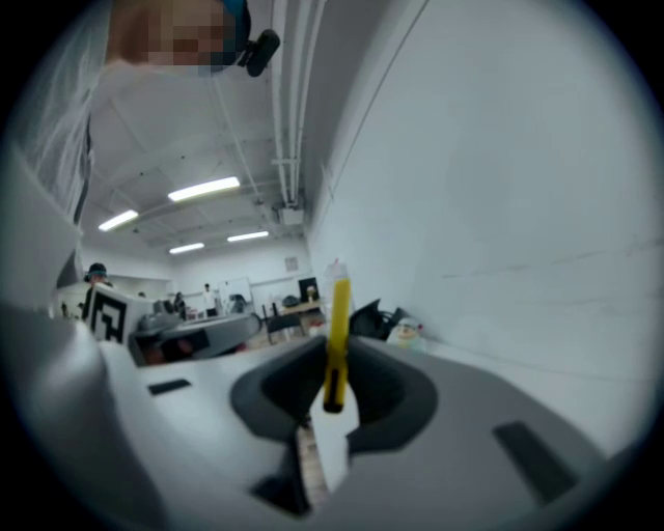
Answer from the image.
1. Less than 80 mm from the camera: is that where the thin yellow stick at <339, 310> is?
no
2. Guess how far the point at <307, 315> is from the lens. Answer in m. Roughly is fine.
5.33 m
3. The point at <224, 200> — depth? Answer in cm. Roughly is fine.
324 cm
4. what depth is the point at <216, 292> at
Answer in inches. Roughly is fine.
188 in
